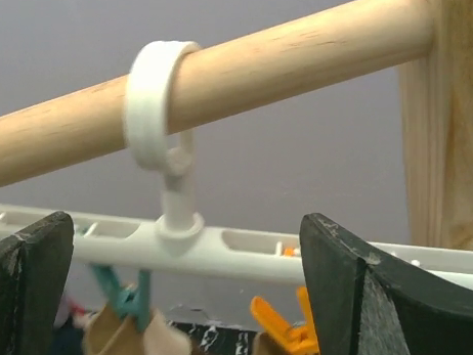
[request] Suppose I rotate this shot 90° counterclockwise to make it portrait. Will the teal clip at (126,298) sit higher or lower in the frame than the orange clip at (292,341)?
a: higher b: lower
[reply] b: lower
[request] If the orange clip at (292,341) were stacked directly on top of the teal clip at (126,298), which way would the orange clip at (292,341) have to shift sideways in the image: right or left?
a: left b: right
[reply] a: left
